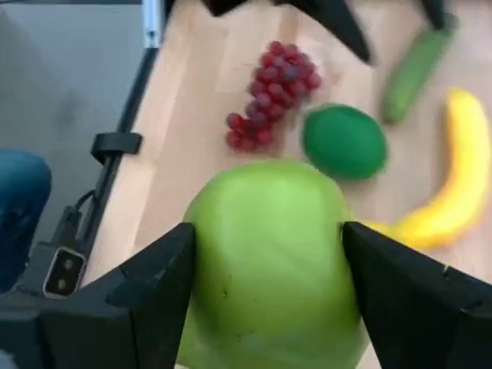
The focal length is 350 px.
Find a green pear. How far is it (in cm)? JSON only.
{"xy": [273, 319], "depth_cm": 8.9}
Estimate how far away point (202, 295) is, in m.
0.097
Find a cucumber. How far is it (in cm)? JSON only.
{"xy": [416, 66], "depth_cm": 37.1}
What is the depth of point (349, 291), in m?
0.094
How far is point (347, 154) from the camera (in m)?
0.314
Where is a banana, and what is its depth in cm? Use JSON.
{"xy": [435, 224], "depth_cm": 29.8}
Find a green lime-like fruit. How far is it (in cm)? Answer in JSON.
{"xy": [344, 139], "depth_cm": 31.3}
